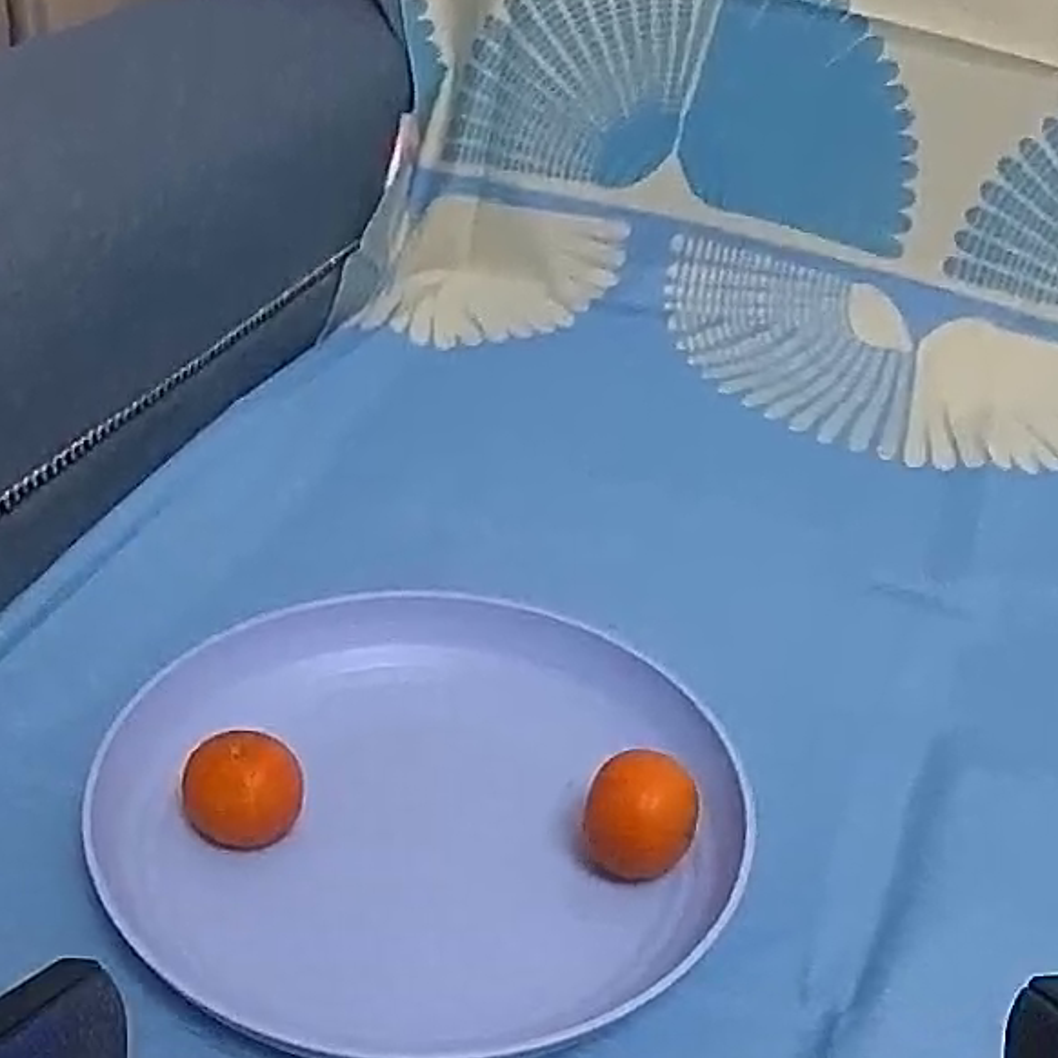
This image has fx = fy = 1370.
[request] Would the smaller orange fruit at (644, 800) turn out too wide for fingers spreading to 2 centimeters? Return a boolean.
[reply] true
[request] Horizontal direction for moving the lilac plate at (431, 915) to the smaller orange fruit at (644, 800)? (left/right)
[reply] right
